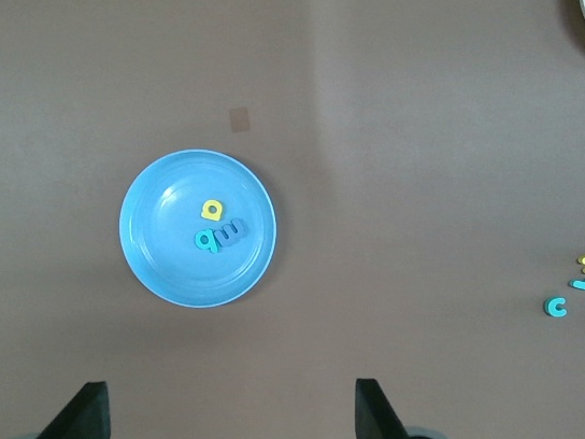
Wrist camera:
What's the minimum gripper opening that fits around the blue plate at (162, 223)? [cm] 19.7 centimetres
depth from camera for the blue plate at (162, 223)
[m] 0.541 metres
